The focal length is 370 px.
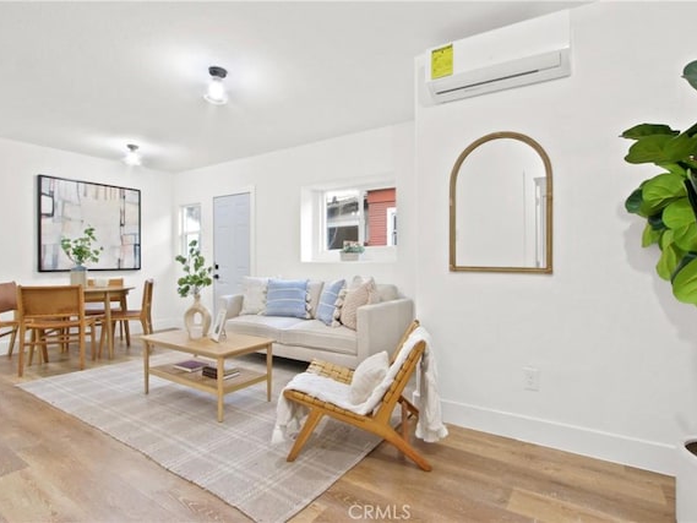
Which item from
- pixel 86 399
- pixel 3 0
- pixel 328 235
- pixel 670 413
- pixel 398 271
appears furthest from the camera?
pixel 328 235

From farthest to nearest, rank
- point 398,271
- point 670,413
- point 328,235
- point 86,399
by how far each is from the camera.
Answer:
point 328,235 > point 398,271 > point 86,399 > point 670,413

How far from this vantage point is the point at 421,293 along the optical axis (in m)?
2.54

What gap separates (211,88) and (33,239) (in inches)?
139

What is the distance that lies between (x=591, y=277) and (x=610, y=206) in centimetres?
39

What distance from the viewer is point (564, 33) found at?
195 cm

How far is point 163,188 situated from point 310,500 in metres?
5.72

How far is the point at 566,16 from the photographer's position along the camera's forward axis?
1946 mm

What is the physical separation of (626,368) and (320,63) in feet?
8.94

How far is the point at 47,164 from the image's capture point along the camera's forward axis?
15.8ft

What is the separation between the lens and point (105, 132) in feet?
14.0

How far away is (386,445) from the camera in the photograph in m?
2.13

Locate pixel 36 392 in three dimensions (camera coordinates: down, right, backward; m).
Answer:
(1.05, -2.51, -3.09)

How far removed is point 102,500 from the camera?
1.70 meters

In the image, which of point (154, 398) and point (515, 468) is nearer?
point (515, 468)

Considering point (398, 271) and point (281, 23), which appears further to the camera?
point (398, 271)

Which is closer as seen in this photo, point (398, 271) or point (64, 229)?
point (398, 271)

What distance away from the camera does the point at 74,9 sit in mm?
2188

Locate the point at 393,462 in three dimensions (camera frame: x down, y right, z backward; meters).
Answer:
(1.06, 0.24, -1.94)

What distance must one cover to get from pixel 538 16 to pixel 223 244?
4773 millimetres

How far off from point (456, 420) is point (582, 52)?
90.5 inches

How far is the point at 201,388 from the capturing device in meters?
2.55

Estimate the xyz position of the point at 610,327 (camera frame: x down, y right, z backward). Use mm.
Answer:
(353, 1401, -1910)
